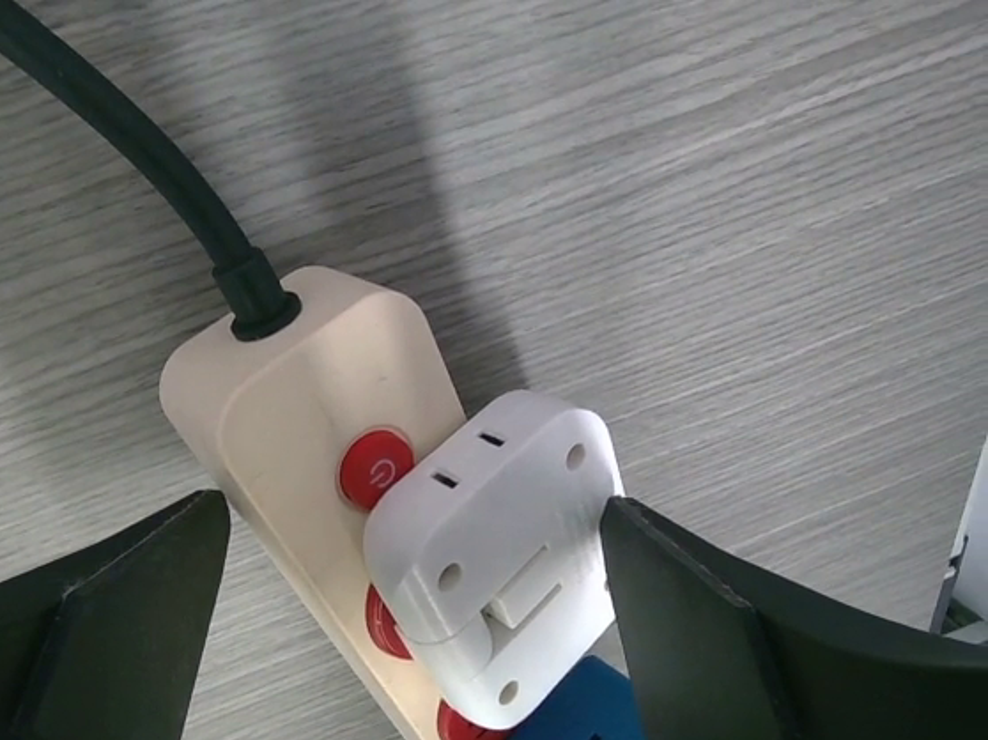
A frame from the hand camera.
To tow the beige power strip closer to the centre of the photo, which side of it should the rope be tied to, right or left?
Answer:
Right.
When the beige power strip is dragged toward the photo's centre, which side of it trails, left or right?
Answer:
Left.
